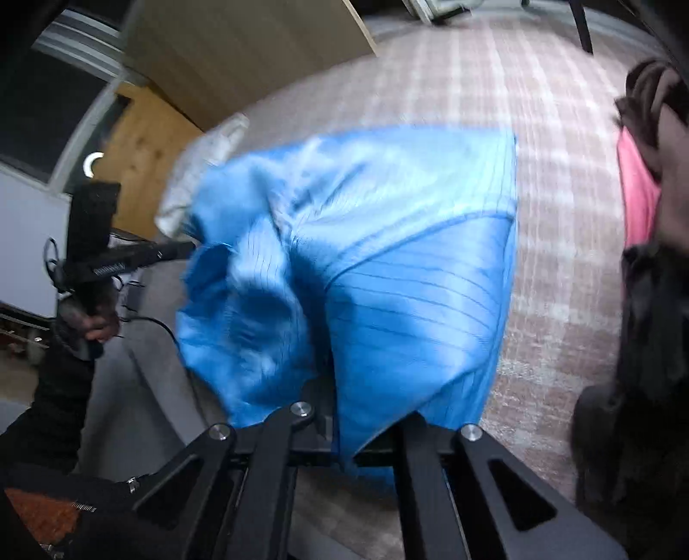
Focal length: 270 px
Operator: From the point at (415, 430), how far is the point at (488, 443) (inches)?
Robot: About 1.0 in.
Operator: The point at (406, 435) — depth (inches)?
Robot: About 2.8 in.
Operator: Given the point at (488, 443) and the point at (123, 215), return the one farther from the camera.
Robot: The point at (123, 215).
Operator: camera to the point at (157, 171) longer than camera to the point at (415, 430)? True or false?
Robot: True.
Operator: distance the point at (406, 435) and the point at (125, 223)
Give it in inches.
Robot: About 30.6 in.
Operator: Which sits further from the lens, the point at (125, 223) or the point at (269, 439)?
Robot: The point at (125, 223).
